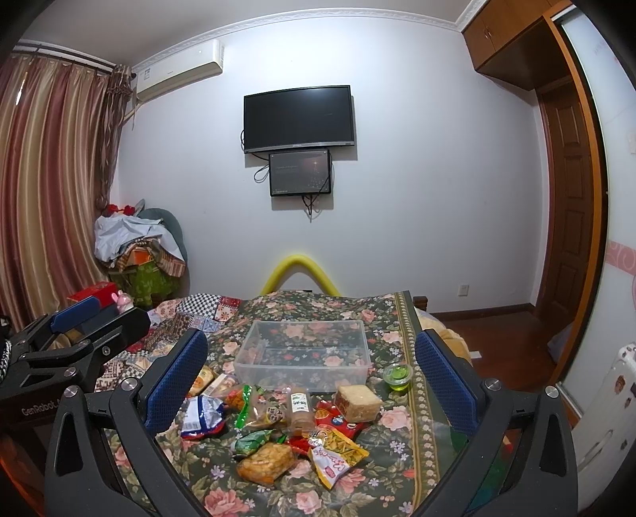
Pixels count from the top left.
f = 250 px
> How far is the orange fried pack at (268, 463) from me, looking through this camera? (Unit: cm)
About 23.3 centimeters from the camera.
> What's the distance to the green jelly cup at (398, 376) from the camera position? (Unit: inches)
That's 16.0 inches.
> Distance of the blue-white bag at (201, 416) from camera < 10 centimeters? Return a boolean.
False
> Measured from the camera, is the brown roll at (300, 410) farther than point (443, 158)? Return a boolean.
False
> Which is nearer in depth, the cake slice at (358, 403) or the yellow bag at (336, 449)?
The yellow bag, I think.
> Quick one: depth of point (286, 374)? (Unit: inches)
It's roughly 16.4 inches from the lens.
